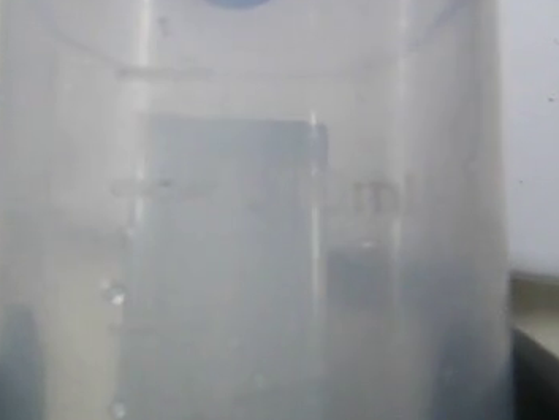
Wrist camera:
how far is the point at (537, 314) from the point at (558, 159) in real life
Give it in m. Digits only.

0.059

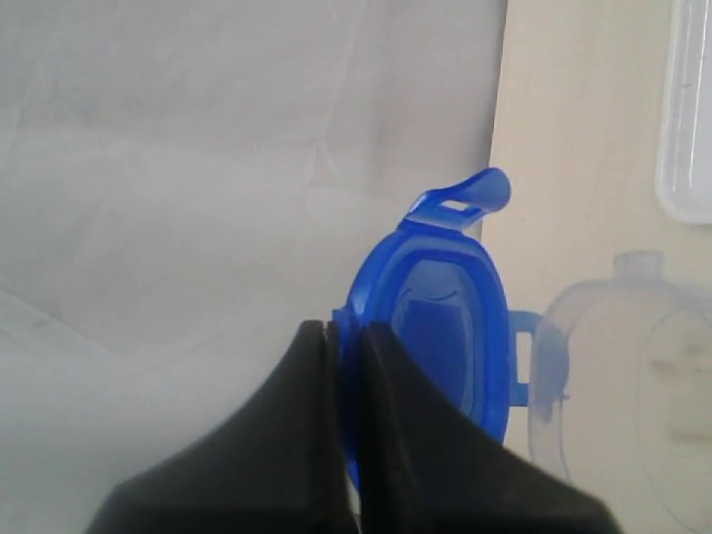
how far is the point at (592, 198) from the point at (688, 278) in real life
Give it in m. Digits only.

0.105

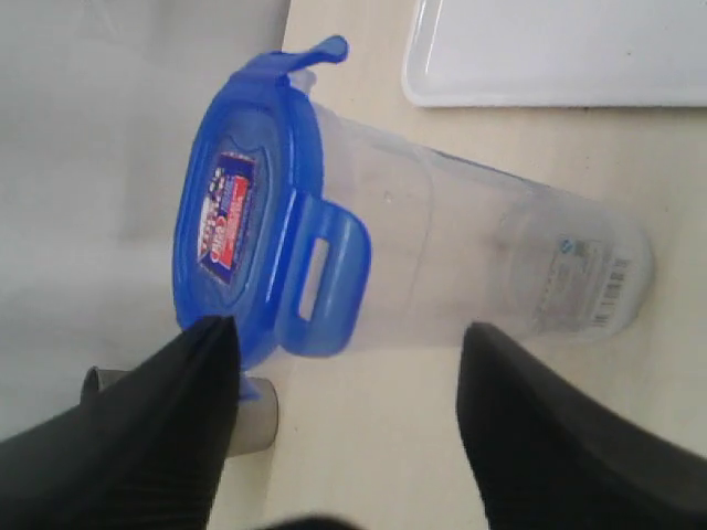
how far is the point at (579, 400) from the tray seen at (552, 56) in real life
Give it in m. Digits only.

0.233

